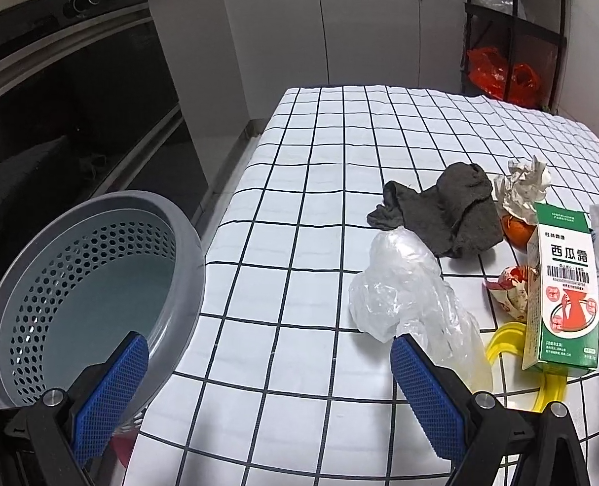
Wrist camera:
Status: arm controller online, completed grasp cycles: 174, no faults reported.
How far are the grey cloth located at (447, 212) and the red wrapper located at (514, 291) from each other? Answer: 89 millimeters
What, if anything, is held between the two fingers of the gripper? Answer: The gripper is not holding anything between its fingers.
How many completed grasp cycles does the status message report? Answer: The status message reports 174 completed grasp cycles.
depth check: the red wrapper located at (514, 291) vs point (179, 73), which is farther Answer: point (179, 73)
i need the depth for the checked tablecloth located at (294, 217) Answer: 265 millimeters
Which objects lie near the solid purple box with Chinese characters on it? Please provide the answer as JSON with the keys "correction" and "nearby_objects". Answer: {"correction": "The box with Chinese characters is green and white, not solid purple.", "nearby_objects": ["yellow curved object", "crumpled red wrapper"]}
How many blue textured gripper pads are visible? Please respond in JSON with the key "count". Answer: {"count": 2}
